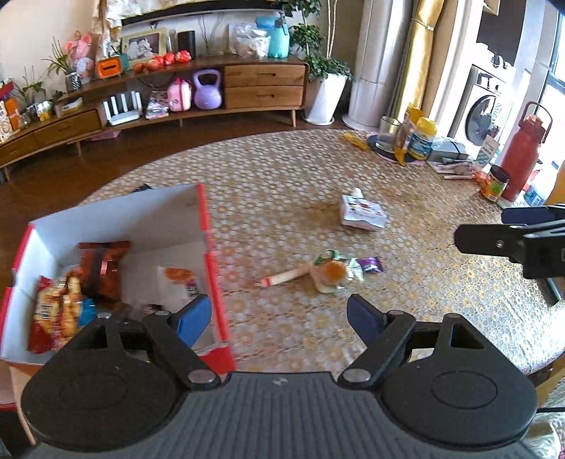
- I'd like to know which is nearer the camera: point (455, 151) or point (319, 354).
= point (319, 354)
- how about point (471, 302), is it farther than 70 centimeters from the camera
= no
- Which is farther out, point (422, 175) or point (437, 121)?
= point (437, 121)
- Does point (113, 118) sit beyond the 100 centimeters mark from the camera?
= yes
